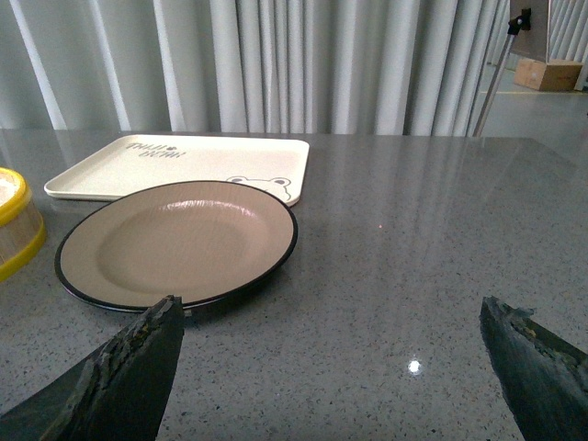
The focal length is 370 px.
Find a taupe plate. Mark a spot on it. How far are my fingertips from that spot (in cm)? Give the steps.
Where the fingertips would meet: at (323, 307), depth ≈ 10.0 cm
Taupe plate: at (198, 241), depth ≈ 39.0 cm
Ahead = object depth - fingertip depth = 39.0 - 10.0 = 29.0 cm
Right of the fingertips ≈ -11.0 cm
Down from the fingertips ≈ -0.5 cm
Total distance = sqrt(ahead^2 + right^2 + down^2) = sqrt(29.0^2 + (-11.0)^2 + (-0.5)^2) = 31.0 cm
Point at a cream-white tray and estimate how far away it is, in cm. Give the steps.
Location: (135, 163)
Opposite edges: (73, 166), (304, 172)
Apparent size = sqrt((304 - 73)^2 + (172 - 166)^2) = 231 px
True size ≈ 37.4 cm
Depth = focal length * true size / apparent size = 370 * 37.4 / 231 = 59.9 cm
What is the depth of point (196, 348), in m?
0.288
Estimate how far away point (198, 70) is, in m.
0.755
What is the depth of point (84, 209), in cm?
49.1
